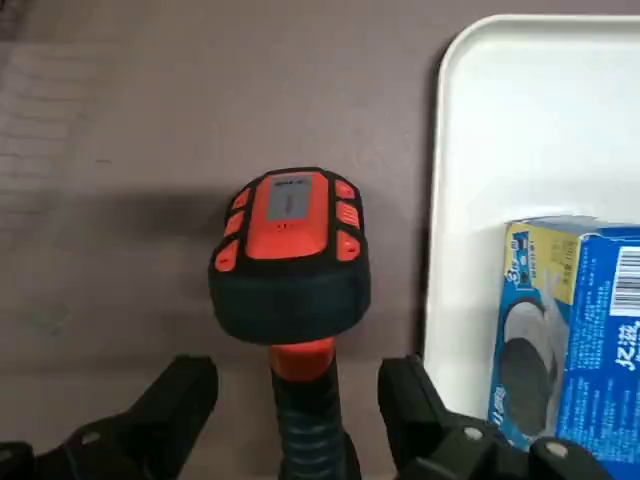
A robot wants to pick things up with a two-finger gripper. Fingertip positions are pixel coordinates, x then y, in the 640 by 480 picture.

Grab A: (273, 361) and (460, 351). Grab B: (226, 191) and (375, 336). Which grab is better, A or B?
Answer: B

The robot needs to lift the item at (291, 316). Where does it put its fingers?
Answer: [[198, 269], [385, 246]]

